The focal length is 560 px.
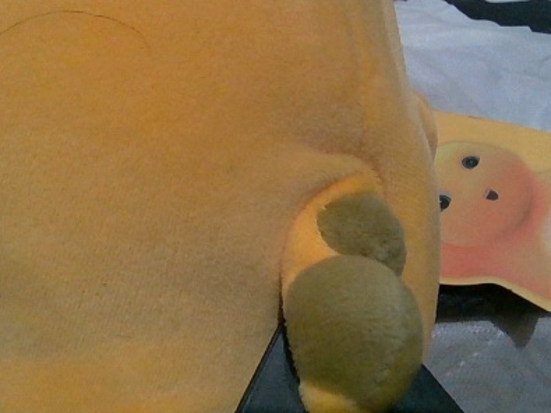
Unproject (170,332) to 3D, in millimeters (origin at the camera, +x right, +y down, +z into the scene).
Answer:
(-17, 20, 89)

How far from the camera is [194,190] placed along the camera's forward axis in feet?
0.288

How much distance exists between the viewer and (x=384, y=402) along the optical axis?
71mm

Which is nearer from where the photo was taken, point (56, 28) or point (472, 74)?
point (56, 28)

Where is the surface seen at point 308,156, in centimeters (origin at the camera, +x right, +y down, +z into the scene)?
(0.5, -0.8, 8.8)

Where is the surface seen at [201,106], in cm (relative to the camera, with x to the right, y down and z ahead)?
(-1.2, -1.6, 8.7)

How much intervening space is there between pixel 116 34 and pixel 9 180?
0.030 metres

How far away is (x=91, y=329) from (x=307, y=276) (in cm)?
3.8

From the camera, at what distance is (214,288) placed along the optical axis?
89mm

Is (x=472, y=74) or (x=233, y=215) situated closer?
(x=233, y=215)

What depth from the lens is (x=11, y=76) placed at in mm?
89

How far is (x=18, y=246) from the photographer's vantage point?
91mm

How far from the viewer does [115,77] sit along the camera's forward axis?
0.285 feet

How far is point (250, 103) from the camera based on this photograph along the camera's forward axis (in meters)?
0.088

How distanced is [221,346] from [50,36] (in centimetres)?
5.6

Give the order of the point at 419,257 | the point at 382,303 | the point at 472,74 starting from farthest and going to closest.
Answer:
the point at 472,74, the point at 419,257, the point at 382,303

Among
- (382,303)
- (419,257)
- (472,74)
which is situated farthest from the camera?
(472,74)

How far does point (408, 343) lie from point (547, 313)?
0.432ft

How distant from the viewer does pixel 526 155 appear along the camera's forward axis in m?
0.190

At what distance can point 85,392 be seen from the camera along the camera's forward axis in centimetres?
9.1

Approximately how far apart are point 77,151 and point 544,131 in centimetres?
16.7

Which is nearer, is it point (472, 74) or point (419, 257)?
point (419, 257)

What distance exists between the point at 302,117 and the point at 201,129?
0.053 ft
